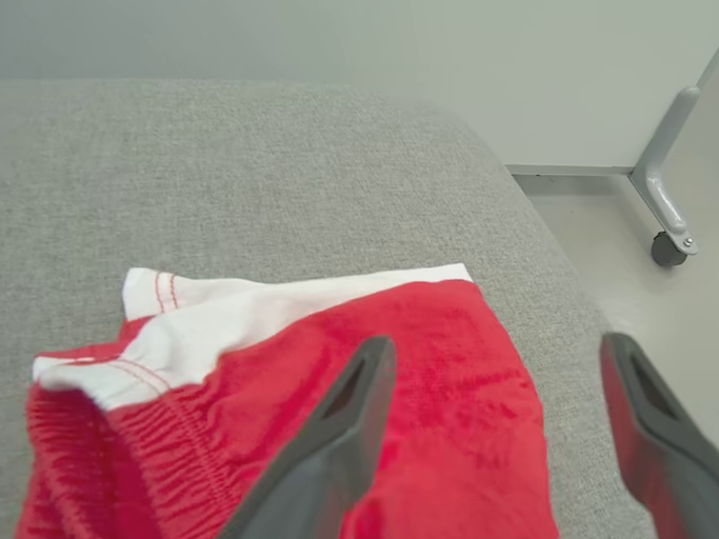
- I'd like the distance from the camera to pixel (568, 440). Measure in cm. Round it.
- 21 centimetres.
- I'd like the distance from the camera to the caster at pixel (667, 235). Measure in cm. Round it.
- 87 centimetres.
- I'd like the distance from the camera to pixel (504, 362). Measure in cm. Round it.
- 20 centimetres.
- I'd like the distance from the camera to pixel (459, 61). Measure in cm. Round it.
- 70 centimetres.
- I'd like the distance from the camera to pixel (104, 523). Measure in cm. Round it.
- 14 centimetres.
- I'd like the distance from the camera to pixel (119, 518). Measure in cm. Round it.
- 14 centimetres.
